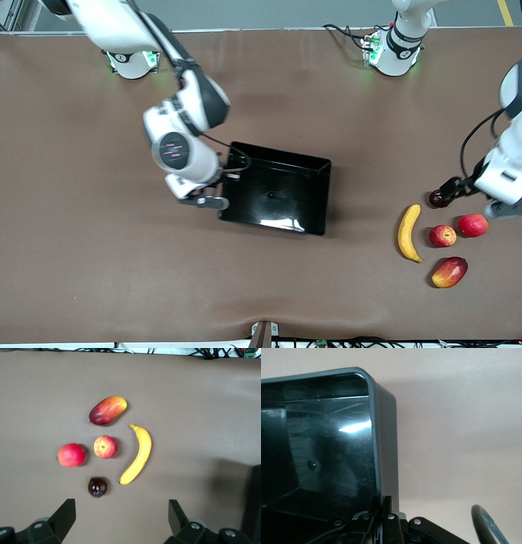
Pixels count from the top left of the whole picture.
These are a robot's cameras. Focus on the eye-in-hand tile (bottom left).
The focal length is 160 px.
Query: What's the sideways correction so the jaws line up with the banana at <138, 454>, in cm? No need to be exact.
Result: right 3
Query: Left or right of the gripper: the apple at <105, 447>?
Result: left
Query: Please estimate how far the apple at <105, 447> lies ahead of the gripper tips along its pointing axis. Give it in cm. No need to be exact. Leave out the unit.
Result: 29
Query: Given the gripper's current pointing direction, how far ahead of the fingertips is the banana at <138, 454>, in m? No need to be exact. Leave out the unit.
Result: 0.31
